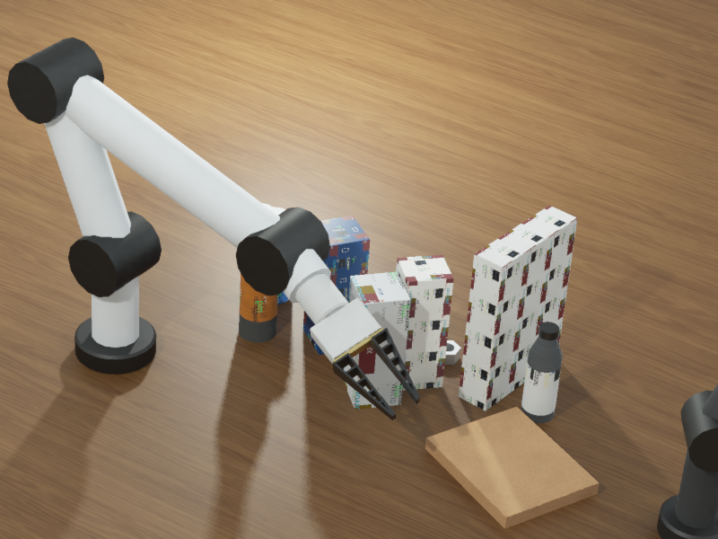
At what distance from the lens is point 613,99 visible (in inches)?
154.72

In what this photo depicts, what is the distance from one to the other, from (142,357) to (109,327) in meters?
0.07

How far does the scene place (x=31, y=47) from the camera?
3962 millimetres

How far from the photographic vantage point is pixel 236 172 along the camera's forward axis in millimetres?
3604

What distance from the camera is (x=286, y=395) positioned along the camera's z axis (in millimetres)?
3057

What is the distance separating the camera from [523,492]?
9.391 ft

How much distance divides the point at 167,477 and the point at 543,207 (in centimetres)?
100.8

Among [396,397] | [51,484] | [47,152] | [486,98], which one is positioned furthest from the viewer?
[486,98]

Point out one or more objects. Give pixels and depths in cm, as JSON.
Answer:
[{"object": "box", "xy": [426, 317], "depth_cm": 301.7}]

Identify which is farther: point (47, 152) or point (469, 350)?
point (47, 152)

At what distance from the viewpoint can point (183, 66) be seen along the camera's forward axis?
3.93m

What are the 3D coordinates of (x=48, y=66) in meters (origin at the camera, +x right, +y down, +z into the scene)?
(-0.446, -0.292, 2.876)

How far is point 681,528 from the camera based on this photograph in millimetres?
2798

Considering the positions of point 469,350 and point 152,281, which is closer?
point 469,350

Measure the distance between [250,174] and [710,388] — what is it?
94.8 centimetres

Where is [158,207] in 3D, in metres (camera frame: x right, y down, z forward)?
(-0.350, -0.107, 3.488)

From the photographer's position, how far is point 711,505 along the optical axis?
2780mm

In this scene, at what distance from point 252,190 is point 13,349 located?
0.62 m
